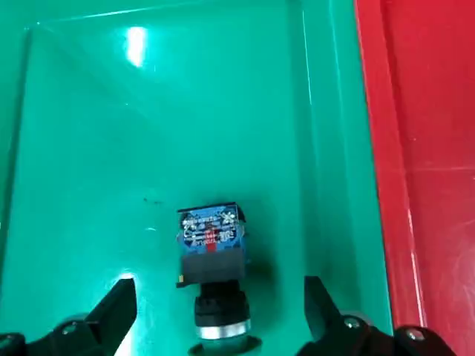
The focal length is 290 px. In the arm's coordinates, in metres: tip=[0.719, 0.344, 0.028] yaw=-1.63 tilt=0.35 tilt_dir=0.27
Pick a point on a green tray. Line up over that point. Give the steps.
Green tray: pixel (159, 110)
Going straight down, the gripper lands at: (222, 279)
Offset right in the picture ≈ -0.049 m
Offset up in the picture ≈ 0.110 m
Picture right, in the arm's axes = (cos(yaw), sin(yaw)) = (cos(-1.63), sin(-1.63)) = (-0.059, -0.998)
Picture up, in the arm's axes = (-sin(yaw), cos(yaw)) = (0.998, -0.059)
Move = offset right × picture right + offset up × picture up = -0.049 × (-0.059, -0.998) + 0.110 × (0.998, -0.059) = (0.113, 0.042) m
New position = tip + move = (0.719, 0.344) + (0.113, 0.042) = (0.832, 0.386) m
Length of the move = √(0.113² + 0.042²) = 0.121 m
Lined up already (within 0.02 m)? 0.121 ≥ 0.02, so no
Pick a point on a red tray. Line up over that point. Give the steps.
Red tray: pixel (418, 44)
Going straight down, the gripper lands at: (222, 279)
Offset right in the picture ≈ 0.127 m
Offset up in the picture ≈ 0.145 m
Picture right, in the arm's axes = (cos(yaw), sin(yaw)) = (cos(-1.63), sin(-1.63)) = (-0.059, -0.998)
Picture up, in the arm's axes = (-sin(yaw), cos(yaw)) = (0.998, -0.059)
Move = offset right × picture right + offset up × picture up = 0.127 × (-0.059, -0.998) + 0.145 × (0.998, -0.059) = (0.137, -0.135) m
New position = tip + move = (0.719, 0.344) + (0.137, -0.135) = (0.856, 0.209) m
Length of the move = √(0.137² + (-0.135)²) = 0.192 m
Lined up already (within 0.02 m)? 0.192 ≥ 0.02, so no
